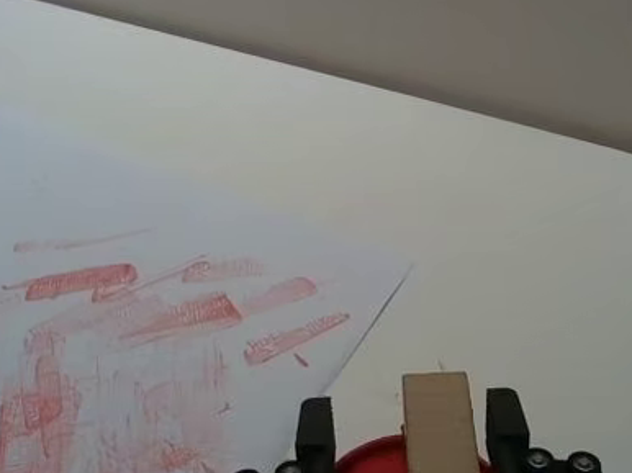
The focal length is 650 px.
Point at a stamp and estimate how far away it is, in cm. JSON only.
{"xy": [442, 457], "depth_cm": 14.9}
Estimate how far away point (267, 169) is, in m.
0.306
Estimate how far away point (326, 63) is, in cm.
39.3
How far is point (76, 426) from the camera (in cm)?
20.9
